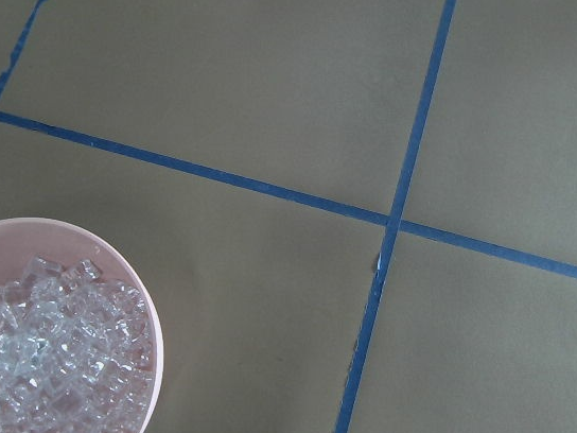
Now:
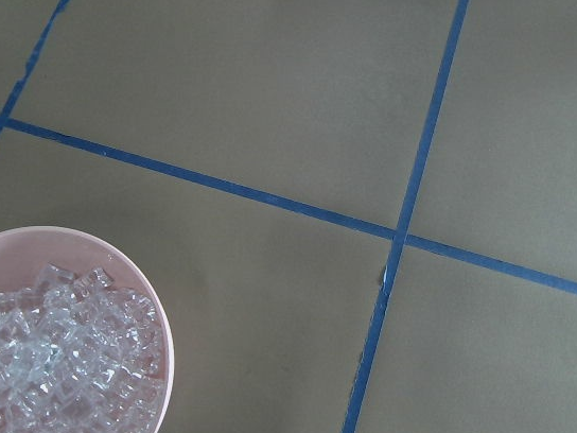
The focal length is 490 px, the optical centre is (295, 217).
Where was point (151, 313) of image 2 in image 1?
[140, 305]
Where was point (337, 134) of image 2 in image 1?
[329, 119]
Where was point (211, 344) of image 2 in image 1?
[203, 335]
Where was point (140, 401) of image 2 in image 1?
[131, 394]
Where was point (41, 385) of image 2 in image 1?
[30, 380]
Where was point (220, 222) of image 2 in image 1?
[210, 211]
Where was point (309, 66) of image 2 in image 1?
[299, 51]
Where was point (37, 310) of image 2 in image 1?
[24, 304]
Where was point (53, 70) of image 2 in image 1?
[38, 60]
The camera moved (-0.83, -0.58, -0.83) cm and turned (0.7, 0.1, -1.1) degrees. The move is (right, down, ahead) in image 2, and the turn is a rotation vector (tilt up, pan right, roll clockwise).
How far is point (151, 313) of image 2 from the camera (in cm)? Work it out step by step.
Match in image 1: (140, 305)
Lens distortion: small
Without the rotation = (140, 305) rotated by (-0.7, -0.1, 1.1) degrees = (137, 308)
Shift in x = 137 - 151 = -14 px
Pixels from centre = 137 - 295 = -158 px
Depth = (focal length * move right - pixels from centre * move ahead) / shift = (490 * (-0.83) - (-158) * (-0.83)) / (-14) = (-406.7 - 131.14) / (-14) = -537.84 / (-14) = 38.4 cm
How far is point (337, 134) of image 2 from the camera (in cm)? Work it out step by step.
Match in image 1: (329, 119)
Lens distortion: small
Without the rotation = (329, 119) rotated by (-0.7, -0.1, 1.1) degrees = (330, 126)
Shift in y = 126 - 134 = -8 px, too small to triangulate
Estimated depth ≈ 47.0 cm
